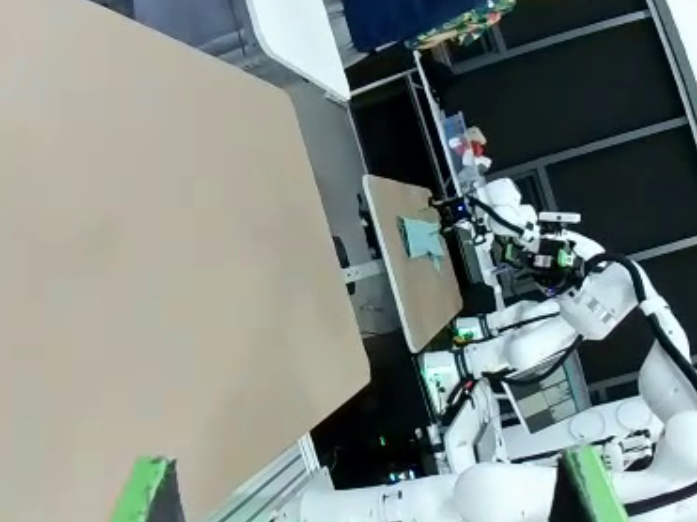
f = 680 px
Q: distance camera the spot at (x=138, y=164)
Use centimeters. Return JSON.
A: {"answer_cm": 74.5}
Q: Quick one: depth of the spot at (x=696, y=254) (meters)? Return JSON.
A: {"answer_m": 4.539}
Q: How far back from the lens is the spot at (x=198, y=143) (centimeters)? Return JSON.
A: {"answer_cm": 90.2}
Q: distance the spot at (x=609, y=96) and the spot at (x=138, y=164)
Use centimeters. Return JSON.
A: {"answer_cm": 452.3}
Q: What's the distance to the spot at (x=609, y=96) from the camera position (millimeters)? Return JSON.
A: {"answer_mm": 4592}
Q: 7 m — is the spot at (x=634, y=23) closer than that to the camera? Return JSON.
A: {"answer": true}
